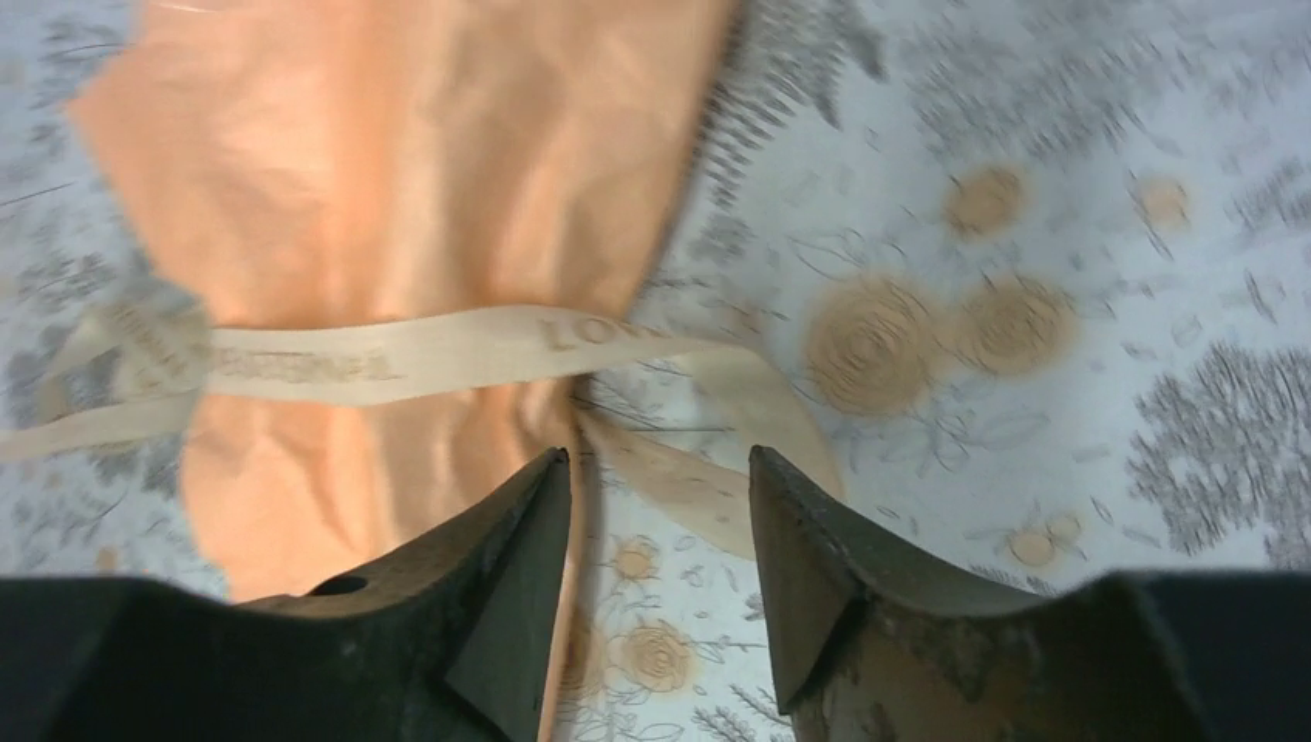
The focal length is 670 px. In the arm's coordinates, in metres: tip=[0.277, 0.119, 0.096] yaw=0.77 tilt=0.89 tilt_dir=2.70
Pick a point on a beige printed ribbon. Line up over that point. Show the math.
Beige printed ribbon: at (374, 364)
Where the gripper would land: (766, 416)
Gap right in the image ≈ -0.096 m
Gap up in the image ≈ 0.020 m
Image right, in the arm's axes = (cos(yaw), sin(yaw)) = (cos(0.77), sin(0.77)) = (0.718, 0.696)
Image up, in the arm's axes = (-sin(yaw), cos(yaw)) = (-0.696, 0.718)
Move = gap right * image right + gap up * image up = -0.096 * (0.718, 0.696) + 0.020 * (-0.696, 0.718) = (-0.083, -0.052) m
Target = tip + move = (0.277, 0.119) + (-0.083, -0.052) = (0.194, 0.067) m
Distance to move = sqrt((-0.083)^2 + (-0.052)^2) = 0.098 m
Lined up already (within 0.02 m)? 0.098 >= 0.02, so no
